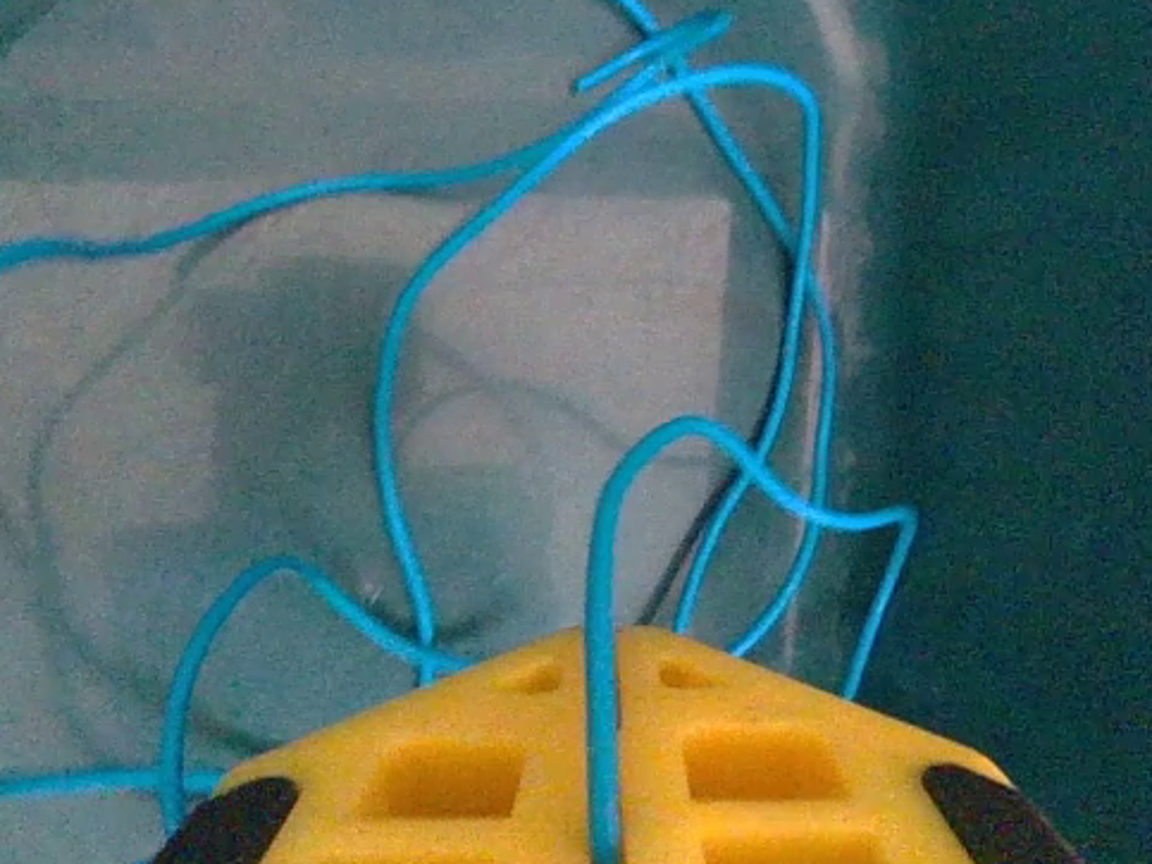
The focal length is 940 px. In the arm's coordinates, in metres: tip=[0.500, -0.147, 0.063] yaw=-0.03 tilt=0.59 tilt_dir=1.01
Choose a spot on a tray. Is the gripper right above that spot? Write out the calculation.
Tray: at (1069, 113)
Going straight down, the gripper lands at: (526, 595)
Offset right in the picture ≈ 0.059 m
Offset up in the picture ≈ 0.061 m
Picture right, in the arm's axes = (cos(yaw), sin(yaw)) = (cos(-0.03), sin(-0.03)) = (1.000, -0.030)
Picture up, in the arm's axes = (-sin(yaw), cos(yaw)) = (0.030, 1.000)
Move = offset right · picture right + offset up · picture up = 0.059 · (1.000, -0.030) + 0.061 · (0.030, 1.000) = (0.061, 0.059) m
New position = tip + move = (0.500, -0.147) + (0.061, 0.059) = (0.561, -0.088) m
Distance to move = √(0.061² + 0.059²) = 0.085 m
Lined up (within 0.02 m)? 0.085 ≥ 0.02, so no
